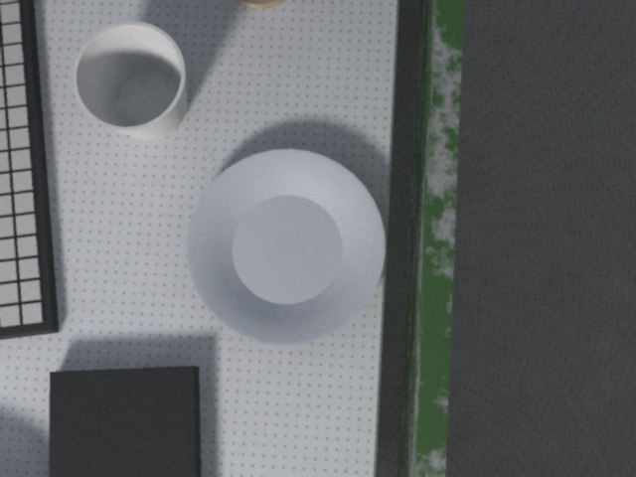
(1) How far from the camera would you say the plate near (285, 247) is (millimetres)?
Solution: The plate near (285, 247) lies at roughly 905 mm from the camera.
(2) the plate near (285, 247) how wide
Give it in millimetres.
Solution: From the image, the width of the plate near (285, 247) is estimated at 164 mm.
